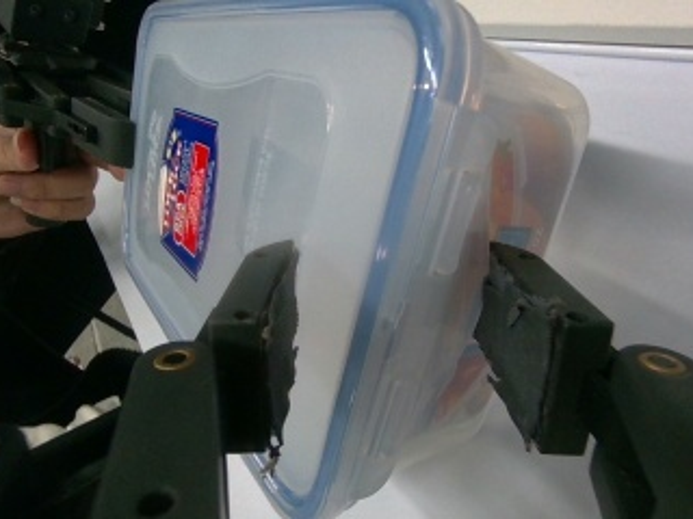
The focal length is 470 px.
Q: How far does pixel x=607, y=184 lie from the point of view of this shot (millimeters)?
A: about 164 mm
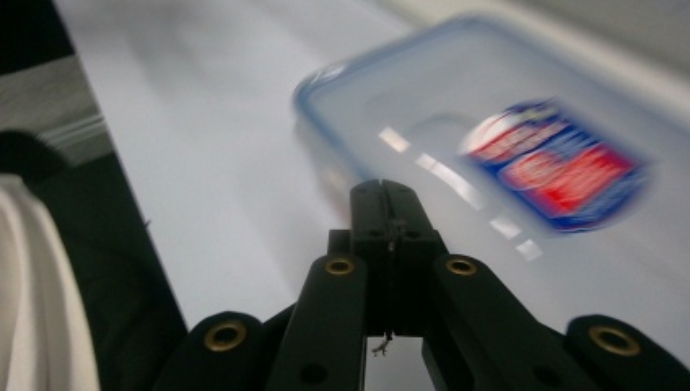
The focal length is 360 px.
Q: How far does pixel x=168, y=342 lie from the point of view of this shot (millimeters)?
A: about 209 mm
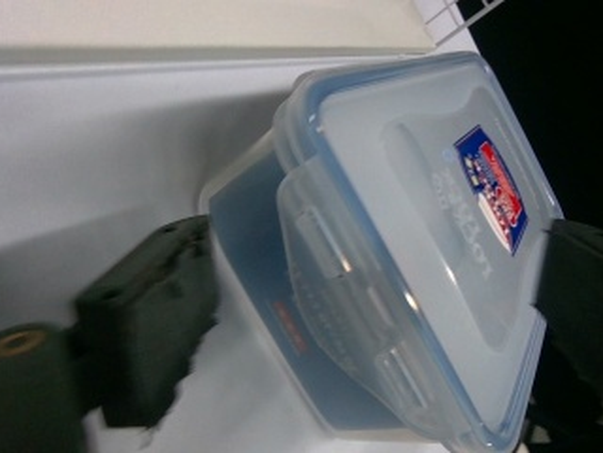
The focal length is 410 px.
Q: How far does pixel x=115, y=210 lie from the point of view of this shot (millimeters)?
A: about 137 mm
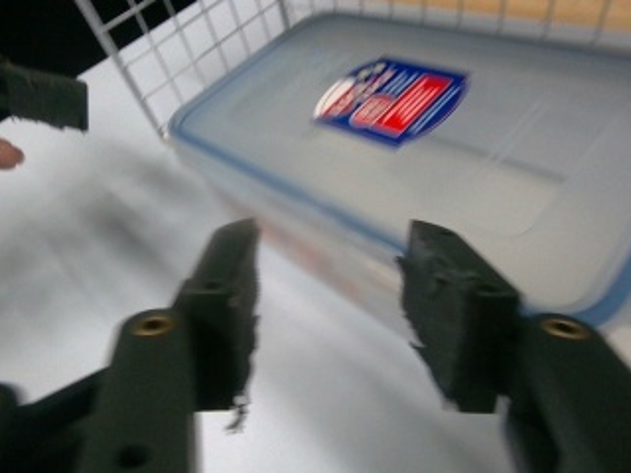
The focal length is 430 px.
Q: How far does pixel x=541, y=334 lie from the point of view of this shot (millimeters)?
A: about 73 mm
